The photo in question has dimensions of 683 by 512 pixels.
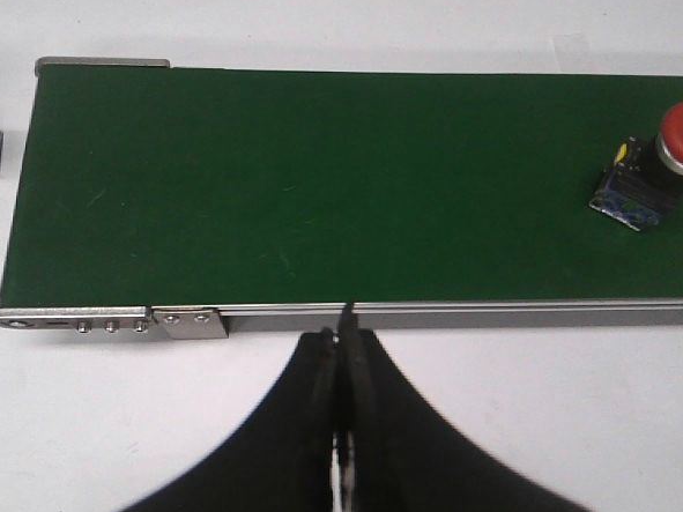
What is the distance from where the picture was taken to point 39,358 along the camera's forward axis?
0.345 m

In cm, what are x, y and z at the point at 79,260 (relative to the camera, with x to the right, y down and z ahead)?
(-13.7, 0.2, 29.7)

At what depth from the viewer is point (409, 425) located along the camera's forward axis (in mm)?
78

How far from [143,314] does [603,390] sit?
28.4cm

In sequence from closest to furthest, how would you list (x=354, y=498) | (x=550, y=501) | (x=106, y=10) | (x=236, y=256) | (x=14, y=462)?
(x=550, y=501) < (x=354, y=498) < (x=236, y=256) < (x=14, y=462) < (x=106, y=10)

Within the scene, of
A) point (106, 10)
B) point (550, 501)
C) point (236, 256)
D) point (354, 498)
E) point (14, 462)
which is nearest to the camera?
point (550, 501)

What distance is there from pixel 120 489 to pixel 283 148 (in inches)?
8.49

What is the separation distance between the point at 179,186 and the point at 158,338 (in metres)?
0.101

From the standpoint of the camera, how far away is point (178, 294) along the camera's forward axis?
11.62 inches

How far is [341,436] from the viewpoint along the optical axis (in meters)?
0.106

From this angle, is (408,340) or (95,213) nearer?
(95,213)

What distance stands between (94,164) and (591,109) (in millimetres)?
299

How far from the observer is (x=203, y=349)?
356 mm

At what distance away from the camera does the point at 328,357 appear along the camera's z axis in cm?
10.5

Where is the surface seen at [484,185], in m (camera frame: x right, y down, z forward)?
(0.083, -0.041, 0.331)

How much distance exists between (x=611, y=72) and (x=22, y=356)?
470 millimetres

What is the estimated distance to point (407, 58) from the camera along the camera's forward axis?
44.2cm

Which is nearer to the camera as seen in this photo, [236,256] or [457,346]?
[236,256]

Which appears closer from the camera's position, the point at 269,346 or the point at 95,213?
the point at 95,213

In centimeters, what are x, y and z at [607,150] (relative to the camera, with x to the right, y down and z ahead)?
(16.1, -6.4, 34.6)

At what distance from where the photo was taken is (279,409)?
0.084 metres

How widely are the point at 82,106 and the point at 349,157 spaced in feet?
0.518

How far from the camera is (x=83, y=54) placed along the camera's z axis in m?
0.416
